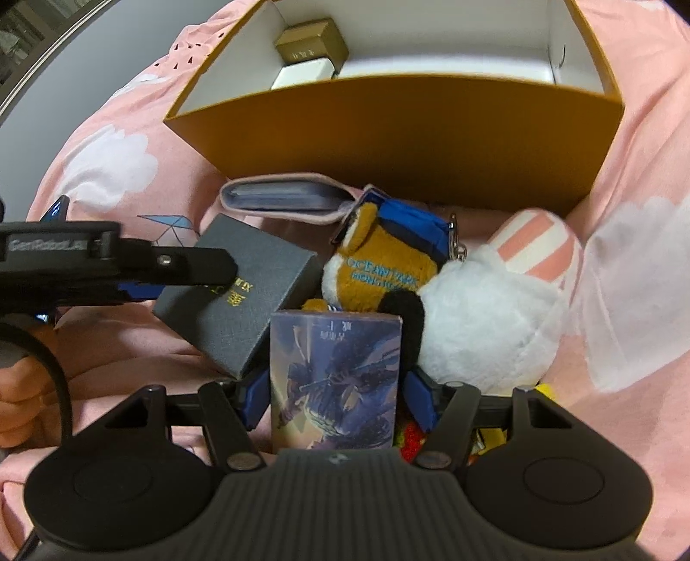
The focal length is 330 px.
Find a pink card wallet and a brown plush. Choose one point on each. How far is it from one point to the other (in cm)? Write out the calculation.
Pink card wallet: pixel (280, 199), depth: about 15.7 cm
Brown plush: pixel (380, 258), depth: about 15.4 cm
Difference across the image: about 5.8 cm
Depth difference = 15.7 - 15.4 = 0.3 cm
Total distance = sqrt(difference across the image^2 + depth difference^2) = sqrt(5.8^2 + 0.3^2) = 5.8 cm
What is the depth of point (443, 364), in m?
0.129
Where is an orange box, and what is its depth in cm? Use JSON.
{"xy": [388, 129], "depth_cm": 15.9}
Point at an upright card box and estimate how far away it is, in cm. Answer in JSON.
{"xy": [334, 370], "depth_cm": 11.3}
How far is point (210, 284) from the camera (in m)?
0.148
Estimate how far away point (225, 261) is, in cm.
15.4
